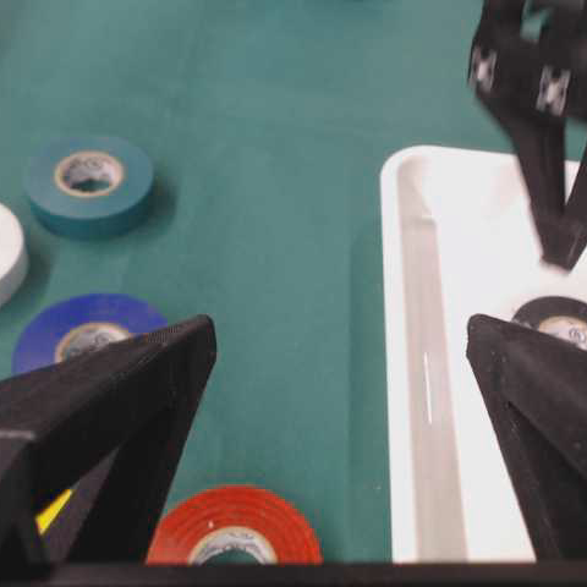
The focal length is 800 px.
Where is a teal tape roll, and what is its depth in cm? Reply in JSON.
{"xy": [89, 184], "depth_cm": 45.3}
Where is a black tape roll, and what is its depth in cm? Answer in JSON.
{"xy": [568, 318], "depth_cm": 42.4}
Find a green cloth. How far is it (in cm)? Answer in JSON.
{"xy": [269, 109], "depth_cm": 52.9}
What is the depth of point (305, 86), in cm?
55.1
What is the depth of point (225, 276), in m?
0.43
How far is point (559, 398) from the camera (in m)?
0.11
